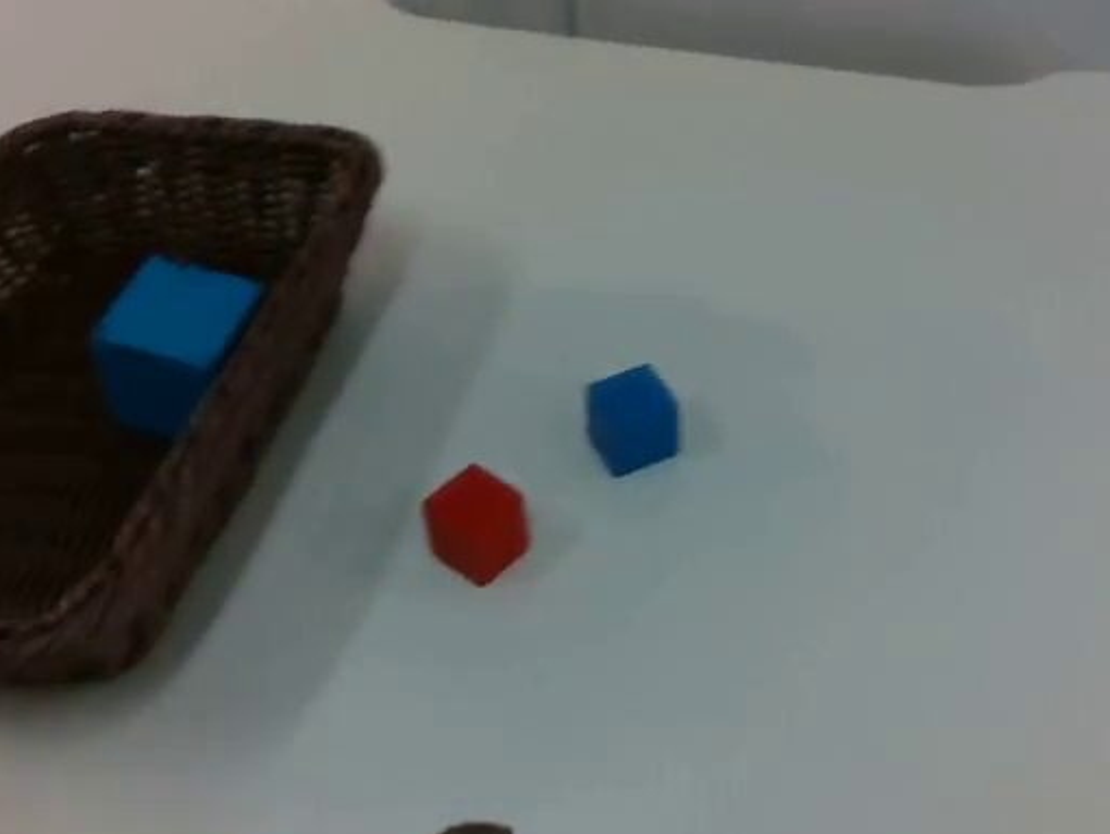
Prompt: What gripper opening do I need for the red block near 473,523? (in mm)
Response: About 39 millimeters across.

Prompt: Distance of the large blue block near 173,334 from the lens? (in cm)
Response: Close to 51.3 centimeters.

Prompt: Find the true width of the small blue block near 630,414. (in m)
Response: That'd be about 0.039 meters.

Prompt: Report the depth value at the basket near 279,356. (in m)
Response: Close to 0.519 meters.

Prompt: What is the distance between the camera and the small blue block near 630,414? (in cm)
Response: It's about 51.9 centimeters away.

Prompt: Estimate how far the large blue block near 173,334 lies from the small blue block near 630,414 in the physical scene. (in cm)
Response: About 17.9 centimeters.

